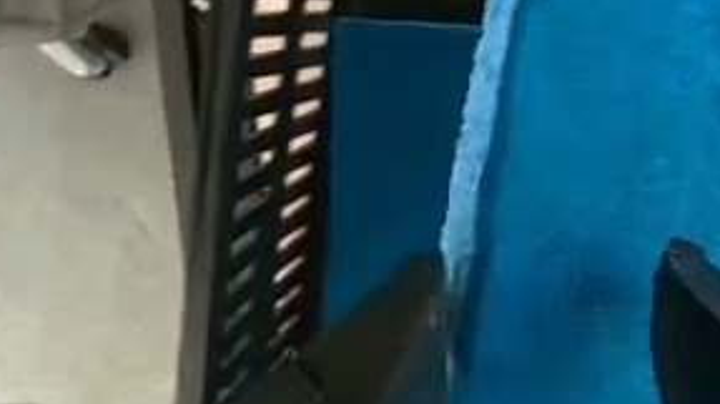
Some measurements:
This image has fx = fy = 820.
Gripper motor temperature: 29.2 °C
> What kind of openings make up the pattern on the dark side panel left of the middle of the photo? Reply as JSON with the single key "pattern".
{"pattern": "rows of rectangular slots"}
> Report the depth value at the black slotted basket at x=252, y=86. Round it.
0.14m
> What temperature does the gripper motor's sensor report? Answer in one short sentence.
The gripper motor is at 29.2 °C.
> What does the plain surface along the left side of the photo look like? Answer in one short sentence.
It is a pale beige or grey flat surface.
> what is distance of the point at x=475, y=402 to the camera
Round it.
0.11m
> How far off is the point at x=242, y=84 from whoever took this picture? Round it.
0.14m
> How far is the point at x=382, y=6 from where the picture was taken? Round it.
0.16m
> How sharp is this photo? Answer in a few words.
Soft and somewhat blurry
